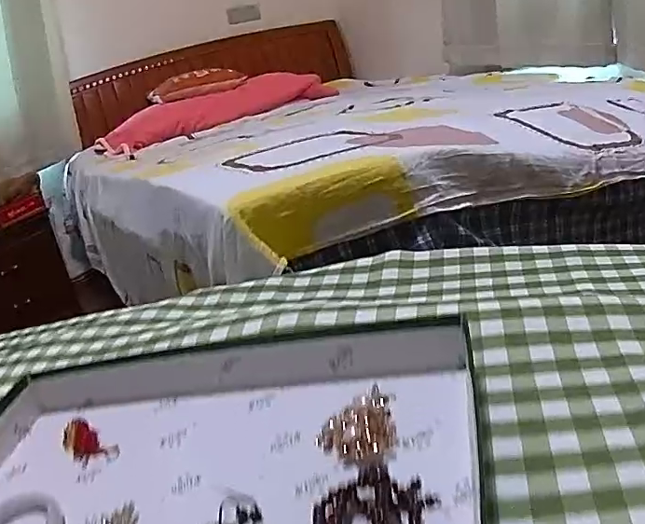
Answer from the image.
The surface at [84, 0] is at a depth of 2.3 meters.
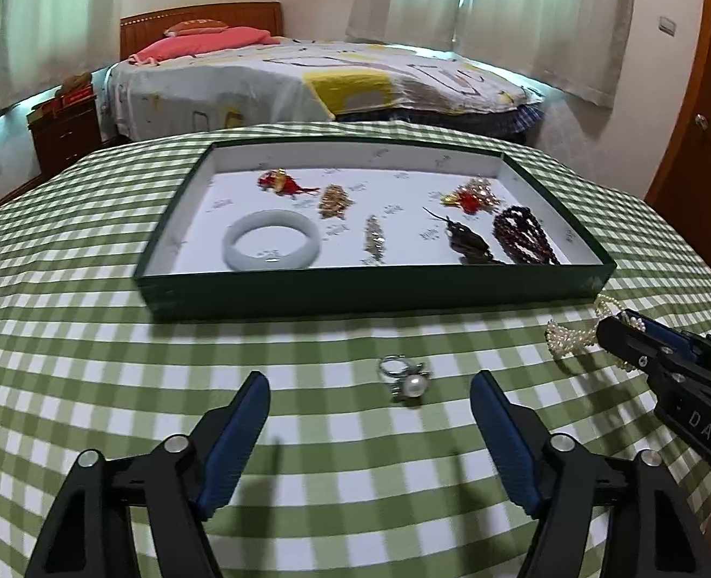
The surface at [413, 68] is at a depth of 0.9 meters.
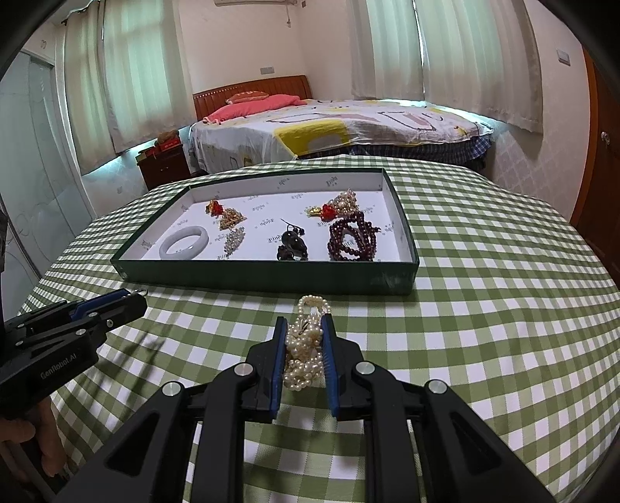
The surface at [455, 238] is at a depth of 0.2 meters.
